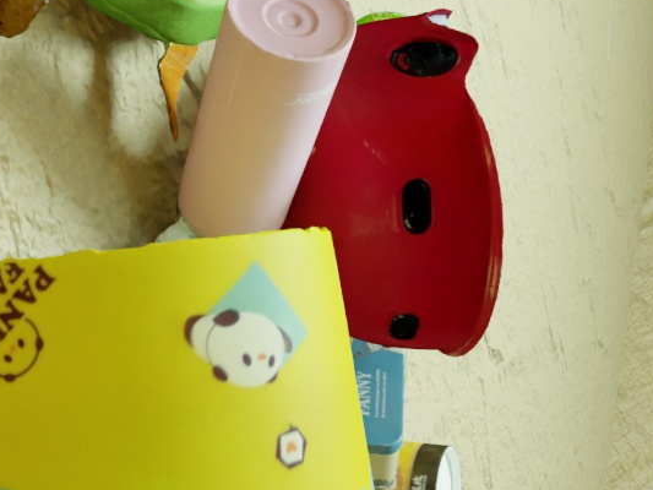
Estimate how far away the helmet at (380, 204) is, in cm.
72.2
